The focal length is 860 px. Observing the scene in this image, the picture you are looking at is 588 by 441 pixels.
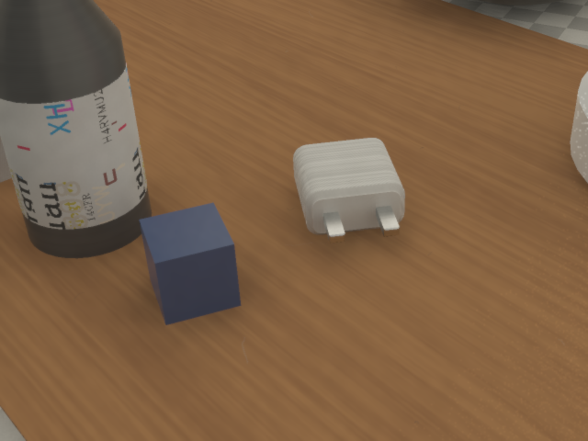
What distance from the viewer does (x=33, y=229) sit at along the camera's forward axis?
0.356 metres

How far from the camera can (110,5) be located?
23.32 inches

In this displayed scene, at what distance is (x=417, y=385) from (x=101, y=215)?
14.5cm

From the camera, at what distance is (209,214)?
0.326m

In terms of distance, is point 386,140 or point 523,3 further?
point 523,3

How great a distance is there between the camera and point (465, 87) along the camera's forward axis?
0.466m

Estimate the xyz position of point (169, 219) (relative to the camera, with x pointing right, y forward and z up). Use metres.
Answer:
(-0.047, 0.325, 0.001)

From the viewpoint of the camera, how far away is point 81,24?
313 mm

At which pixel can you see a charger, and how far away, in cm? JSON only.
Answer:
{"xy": [348, 187], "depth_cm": 35.0}

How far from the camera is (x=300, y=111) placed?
0.453 m

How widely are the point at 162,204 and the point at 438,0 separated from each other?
0.280m

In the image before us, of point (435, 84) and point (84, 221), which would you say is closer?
point (84, 221)

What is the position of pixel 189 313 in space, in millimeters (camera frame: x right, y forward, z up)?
(-39, 320, -35)

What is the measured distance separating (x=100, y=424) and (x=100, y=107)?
0.119m

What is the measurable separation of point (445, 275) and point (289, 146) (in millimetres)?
121

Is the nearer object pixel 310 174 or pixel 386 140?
pixel 310 174

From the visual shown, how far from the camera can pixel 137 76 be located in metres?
0.497

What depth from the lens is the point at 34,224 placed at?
353 millimetres
